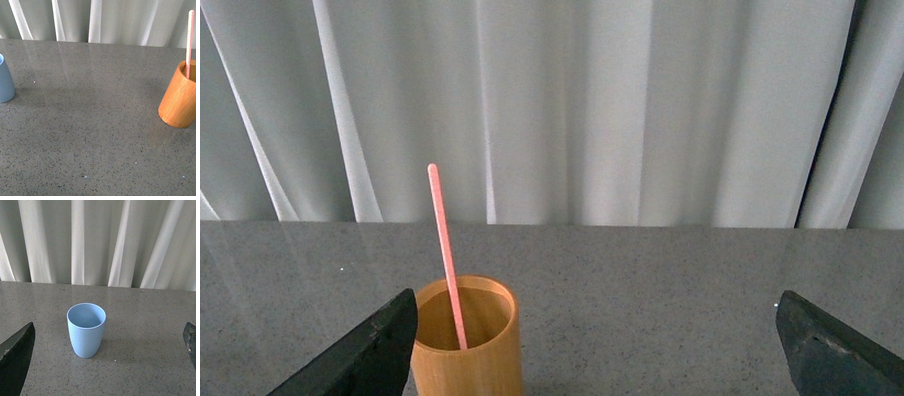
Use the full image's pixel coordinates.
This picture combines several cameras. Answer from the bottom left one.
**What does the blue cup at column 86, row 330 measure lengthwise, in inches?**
~4.7 inches.

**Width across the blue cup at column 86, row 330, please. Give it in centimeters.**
~6.9 centimeters.

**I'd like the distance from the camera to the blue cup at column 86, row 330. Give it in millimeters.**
~327 millimeters.

